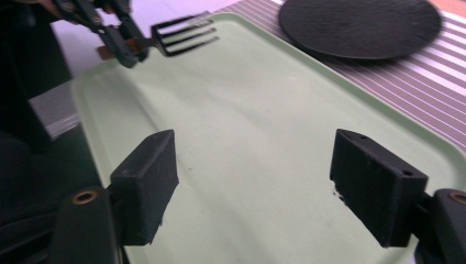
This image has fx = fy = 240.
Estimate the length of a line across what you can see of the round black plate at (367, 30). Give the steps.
Actual span ≈ 19.1 cm
Edge pixels: (283, 29), (440, 29)
Span in pixels = 440 - 283 = 157 px
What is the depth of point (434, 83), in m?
0.264
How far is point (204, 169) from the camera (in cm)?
22.6
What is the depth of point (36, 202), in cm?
20.3
